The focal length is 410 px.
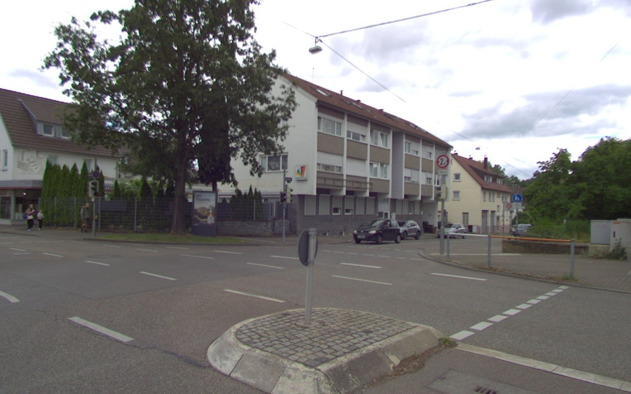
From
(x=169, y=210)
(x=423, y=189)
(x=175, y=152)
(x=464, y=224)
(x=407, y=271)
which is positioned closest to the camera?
(x=407, y=271)

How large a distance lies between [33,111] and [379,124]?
30.6 meters

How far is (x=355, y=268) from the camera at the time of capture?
470 inches

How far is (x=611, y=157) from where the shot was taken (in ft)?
75.7

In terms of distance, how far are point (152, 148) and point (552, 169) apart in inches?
898

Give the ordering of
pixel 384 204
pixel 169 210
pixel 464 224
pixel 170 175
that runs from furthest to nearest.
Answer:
pixel 464 224, pixel 384 204, pixel 169 210, pixel 170 175

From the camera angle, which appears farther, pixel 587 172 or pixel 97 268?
pixel 587 172

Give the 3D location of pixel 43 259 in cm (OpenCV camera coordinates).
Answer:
(-818, 182, 1176)

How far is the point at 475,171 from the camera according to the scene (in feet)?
213

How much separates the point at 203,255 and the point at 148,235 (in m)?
11.6

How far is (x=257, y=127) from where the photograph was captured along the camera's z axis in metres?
21.0

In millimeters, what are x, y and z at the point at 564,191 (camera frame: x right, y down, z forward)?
(13518, -271, 23006)

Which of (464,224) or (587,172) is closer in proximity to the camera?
(587,172)

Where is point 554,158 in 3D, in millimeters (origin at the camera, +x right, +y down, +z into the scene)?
(14187, -2201, 25068)

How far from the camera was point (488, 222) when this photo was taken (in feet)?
212

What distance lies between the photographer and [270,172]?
3271cm

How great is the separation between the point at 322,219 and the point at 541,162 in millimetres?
15798

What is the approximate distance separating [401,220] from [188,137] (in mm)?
29611

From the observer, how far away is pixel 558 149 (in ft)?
81.6

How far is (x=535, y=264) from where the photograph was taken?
44.1 feet

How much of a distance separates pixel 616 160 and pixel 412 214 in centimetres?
2522

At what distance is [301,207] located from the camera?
31205 mm

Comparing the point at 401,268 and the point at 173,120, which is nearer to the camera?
the point at 401,268
